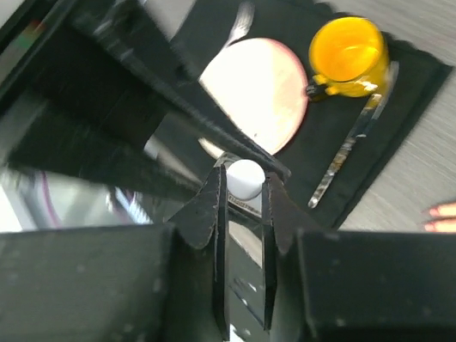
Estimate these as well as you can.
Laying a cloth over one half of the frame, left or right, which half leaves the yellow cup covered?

right

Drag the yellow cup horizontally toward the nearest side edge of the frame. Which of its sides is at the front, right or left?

right

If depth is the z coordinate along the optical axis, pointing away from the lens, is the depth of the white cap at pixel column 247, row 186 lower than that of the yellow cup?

yes

